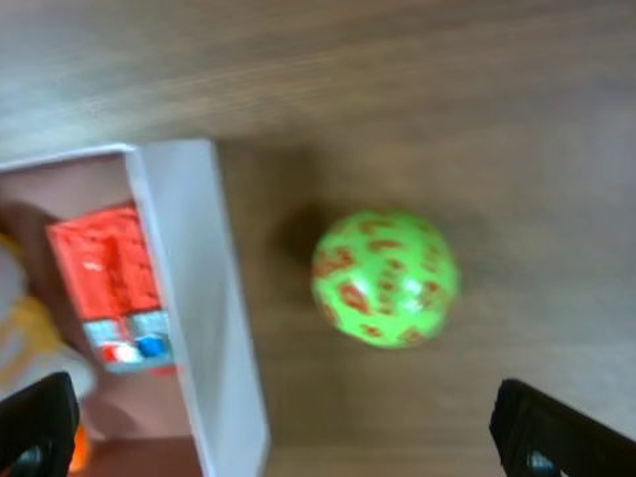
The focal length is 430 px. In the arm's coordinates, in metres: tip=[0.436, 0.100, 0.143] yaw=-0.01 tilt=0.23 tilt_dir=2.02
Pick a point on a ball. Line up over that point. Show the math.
Ball: pixel (384, 270)
Going straight down, the gripper lands at: (315, 264)
Error right in the image ≈ 0.029 m
Error up in the image ≈ 0.002 m
Image right, in the arm's axes = (cos(yaw), sin(yaw)) = (cos(-0.01), sin(-0.01)) = (1.000, -0.010)
Image up, in the arm's axes = (-sin(yaw), cos(yaw)) = (0.010, 1.000)
Move = error right · image right + error up · image up = 0.029 · (1.000, -0.010) + 0.002 · (0.010, 1.000) = (0.029, 0.002) m
Target = tip + move = (0.436, 0.100) + (0.029, 0.002) = (0.465, 0.102) m
Distance to move = √(0.029² + 0.002²) = 0.029 m
Lined up before the move (within 0.02 m)? 0.029 ≥ 0.02, so no
